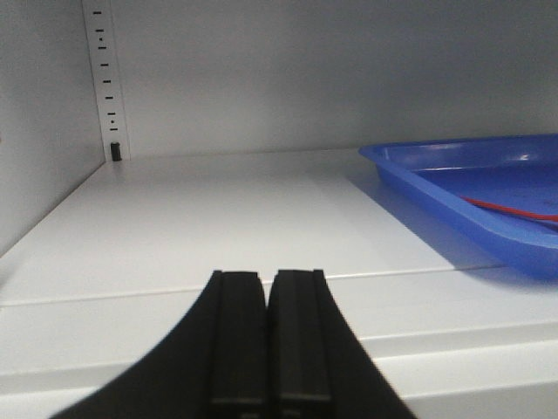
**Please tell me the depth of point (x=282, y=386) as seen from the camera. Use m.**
0.075 metres

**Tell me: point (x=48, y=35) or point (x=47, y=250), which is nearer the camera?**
point (x=47, y=250)

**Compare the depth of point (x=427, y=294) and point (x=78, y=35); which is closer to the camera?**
point (x=427, y=294)

